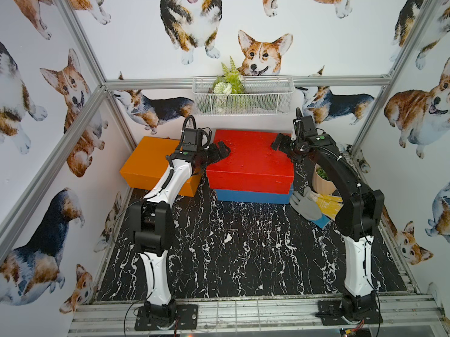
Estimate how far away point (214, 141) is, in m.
0.990
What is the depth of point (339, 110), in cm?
108.8
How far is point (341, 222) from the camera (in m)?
0.599
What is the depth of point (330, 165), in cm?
63.2
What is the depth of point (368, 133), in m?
1.141
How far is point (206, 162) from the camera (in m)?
0.822
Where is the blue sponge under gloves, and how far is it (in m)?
(323, 221), 0.974 m
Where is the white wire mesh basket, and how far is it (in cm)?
(271, 95), 85.7 cm
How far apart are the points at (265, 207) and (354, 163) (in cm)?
61.9
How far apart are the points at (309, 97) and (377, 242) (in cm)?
68.3
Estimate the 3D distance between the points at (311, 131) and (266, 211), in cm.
42.7
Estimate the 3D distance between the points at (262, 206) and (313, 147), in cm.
44.1
